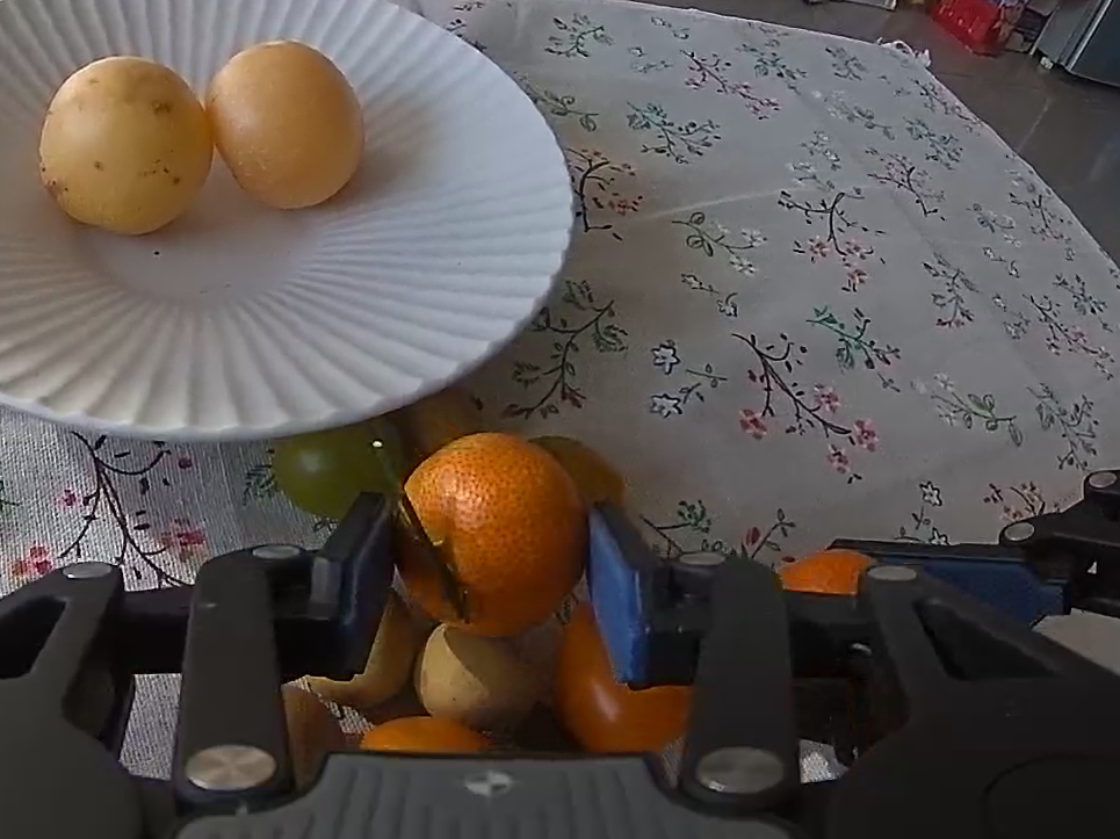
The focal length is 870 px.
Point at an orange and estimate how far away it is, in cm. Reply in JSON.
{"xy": [498, 506], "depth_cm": 11.7}
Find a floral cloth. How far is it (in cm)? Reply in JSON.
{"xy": [819, 317], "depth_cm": 23.4}
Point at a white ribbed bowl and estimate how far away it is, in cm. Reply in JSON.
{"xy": [239, 323], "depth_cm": 16.9}
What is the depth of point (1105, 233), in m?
1.002
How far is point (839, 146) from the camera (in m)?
0.314
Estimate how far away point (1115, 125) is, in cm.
138.2
